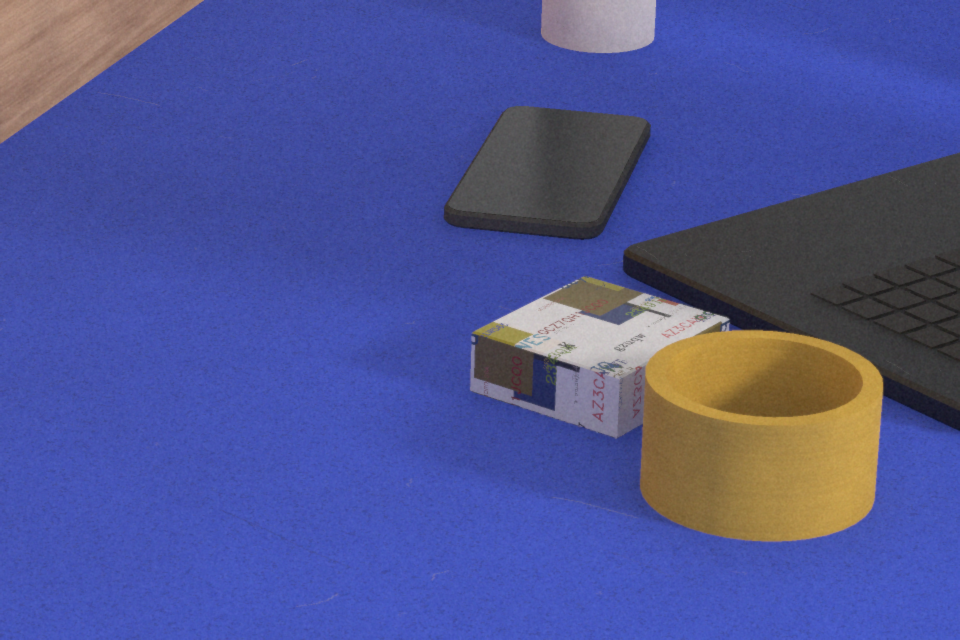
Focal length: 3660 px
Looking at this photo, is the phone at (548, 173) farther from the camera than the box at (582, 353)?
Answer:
yes
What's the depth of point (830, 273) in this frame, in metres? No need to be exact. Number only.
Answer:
1.6
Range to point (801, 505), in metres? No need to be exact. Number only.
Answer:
1.4
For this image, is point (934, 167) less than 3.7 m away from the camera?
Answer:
yes
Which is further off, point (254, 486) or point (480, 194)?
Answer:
point (480, 194)
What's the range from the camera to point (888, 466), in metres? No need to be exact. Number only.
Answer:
1.4
